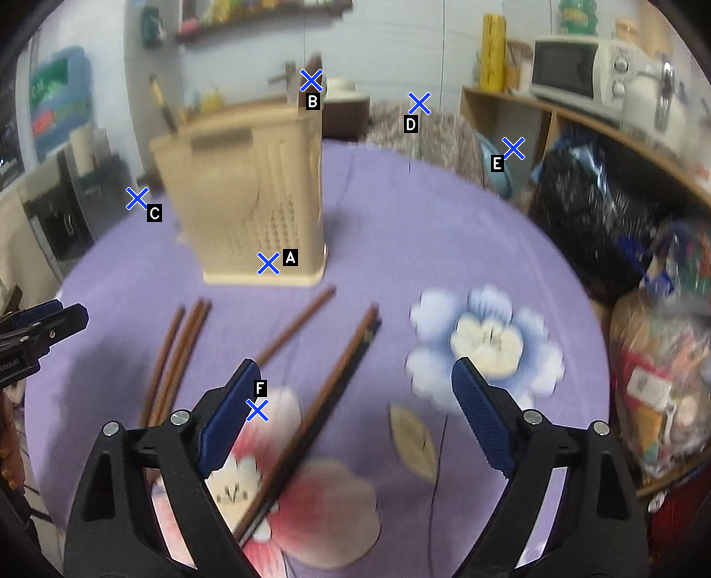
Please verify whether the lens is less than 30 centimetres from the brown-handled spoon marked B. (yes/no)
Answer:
yes
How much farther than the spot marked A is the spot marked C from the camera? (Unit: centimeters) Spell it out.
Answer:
fifty-four centimetres
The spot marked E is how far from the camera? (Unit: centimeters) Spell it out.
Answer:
ninety-three centimetres
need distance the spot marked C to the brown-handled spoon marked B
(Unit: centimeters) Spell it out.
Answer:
one hundred six centimetres
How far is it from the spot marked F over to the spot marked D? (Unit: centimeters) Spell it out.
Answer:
eighty-one centimetres
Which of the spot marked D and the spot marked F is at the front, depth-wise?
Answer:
the spot marked F
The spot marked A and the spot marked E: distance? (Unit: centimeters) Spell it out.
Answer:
one hundred seventeen centimetres
